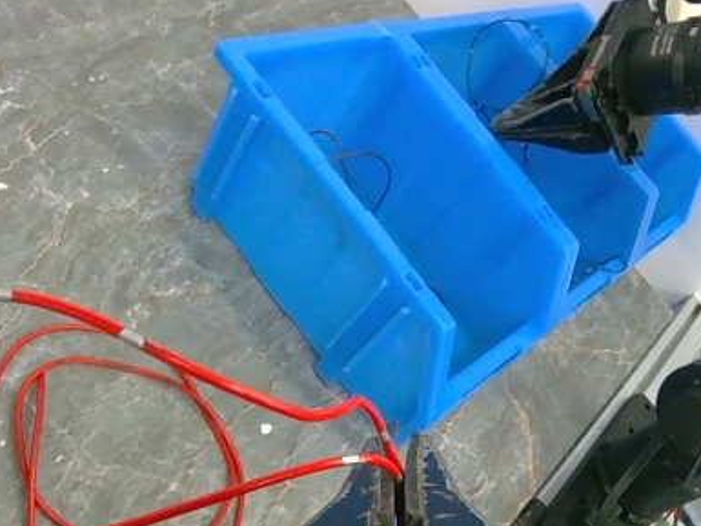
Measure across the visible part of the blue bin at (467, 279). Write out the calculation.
Physical span ~ 24.3 cm
Edges: (323, 31), (558, 321)
Span in pixels = sqrt((558 - 323)**2 + (321 - 31)**2) = 373 px
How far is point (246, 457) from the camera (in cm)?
40.3
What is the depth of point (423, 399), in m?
0.406
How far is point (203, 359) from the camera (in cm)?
41.8
